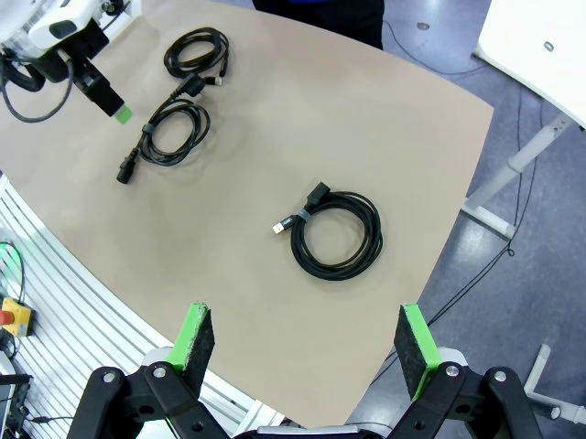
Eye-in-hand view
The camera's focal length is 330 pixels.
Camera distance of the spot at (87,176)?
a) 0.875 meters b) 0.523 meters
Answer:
b
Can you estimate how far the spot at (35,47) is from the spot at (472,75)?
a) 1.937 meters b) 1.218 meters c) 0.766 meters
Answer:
a
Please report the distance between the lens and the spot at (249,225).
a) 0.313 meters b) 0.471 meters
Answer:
b
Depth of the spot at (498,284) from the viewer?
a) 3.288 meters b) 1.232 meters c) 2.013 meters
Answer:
b
